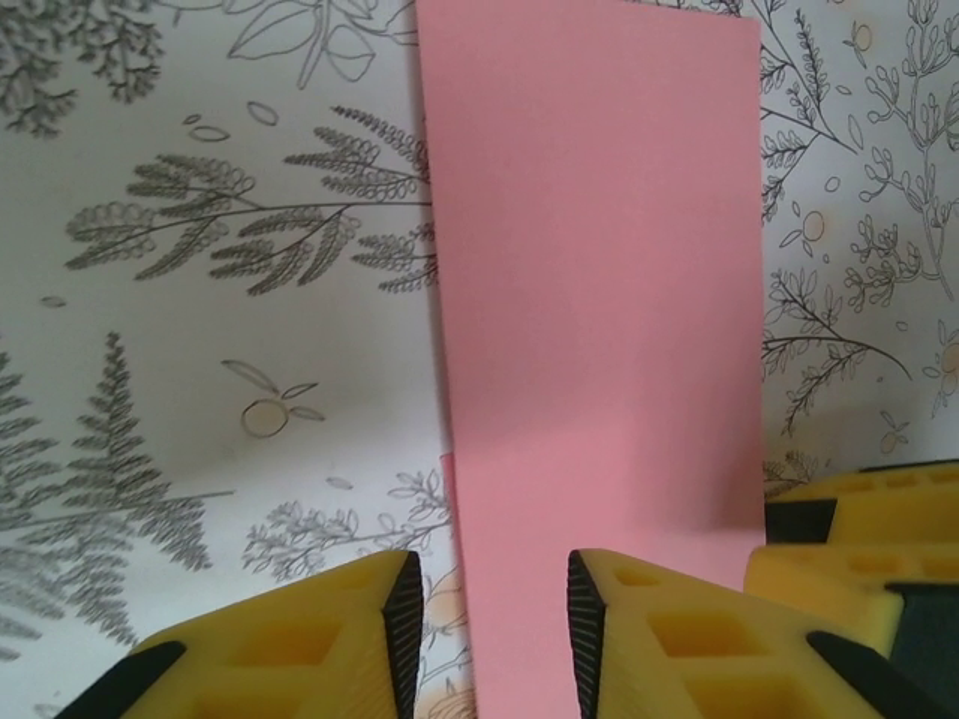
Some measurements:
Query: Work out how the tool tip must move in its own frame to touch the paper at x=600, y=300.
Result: 0.026 m right, 0.022 m up, 0.067 m forward
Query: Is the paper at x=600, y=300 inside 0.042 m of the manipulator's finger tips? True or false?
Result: false
